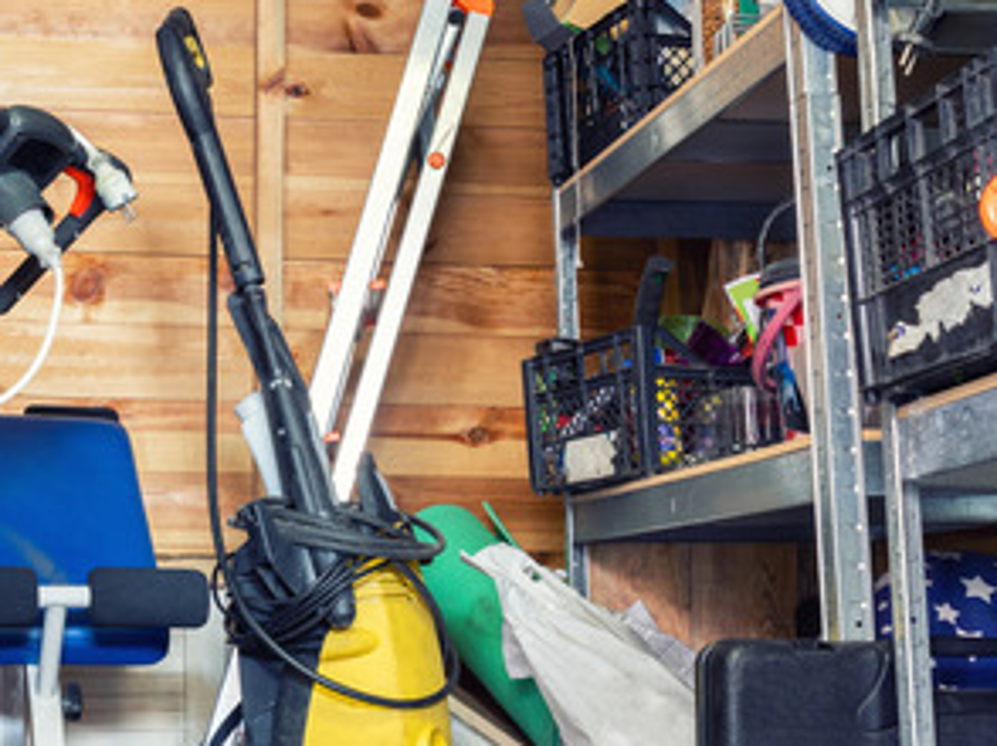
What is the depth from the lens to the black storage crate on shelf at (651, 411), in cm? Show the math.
Edges: (525, 438), (773, 400)
Physical size across the line of sight ≈ 34.0 cm
Size in the image = sqrt((773 - 525)^2 + (438 - 400)^2) = 251 px
Focal length ≈ 1800 px
Distance from the camera = focal length * physical size / size in the image = 1800 * 34.0 / 251 = 243.8 cm
